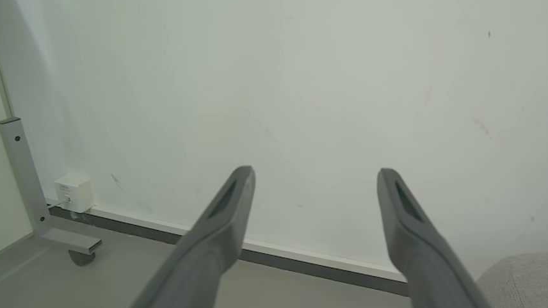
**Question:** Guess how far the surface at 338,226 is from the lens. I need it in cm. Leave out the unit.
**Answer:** 71.8

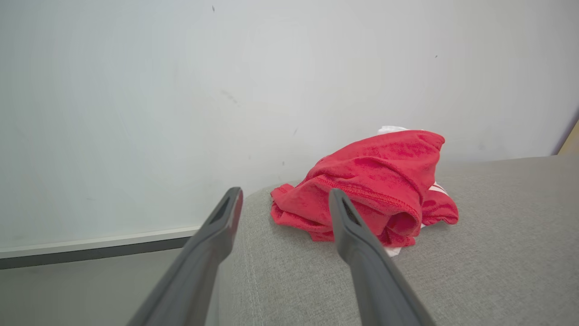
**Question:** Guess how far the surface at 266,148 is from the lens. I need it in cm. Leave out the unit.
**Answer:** 57.0

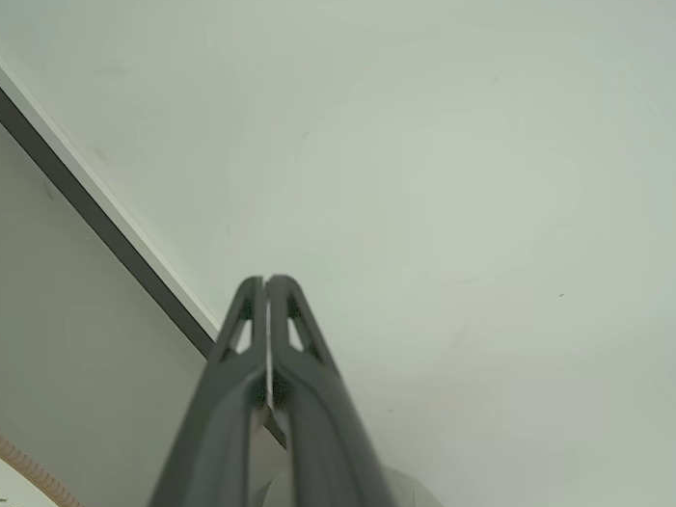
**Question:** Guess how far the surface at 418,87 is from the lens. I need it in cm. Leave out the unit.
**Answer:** 59.2

